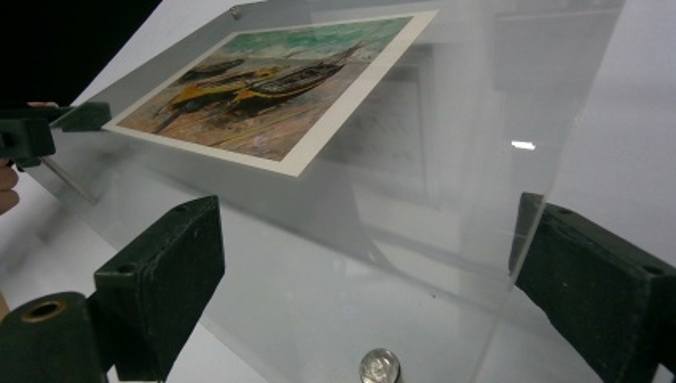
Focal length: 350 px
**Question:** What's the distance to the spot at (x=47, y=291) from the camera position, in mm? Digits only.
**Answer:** 258

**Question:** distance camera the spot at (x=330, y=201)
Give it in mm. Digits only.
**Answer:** 177

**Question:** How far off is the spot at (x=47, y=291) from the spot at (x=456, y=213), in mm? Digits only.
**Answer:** 299

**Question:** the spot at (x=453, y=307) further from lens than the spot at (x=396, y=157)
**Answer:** no

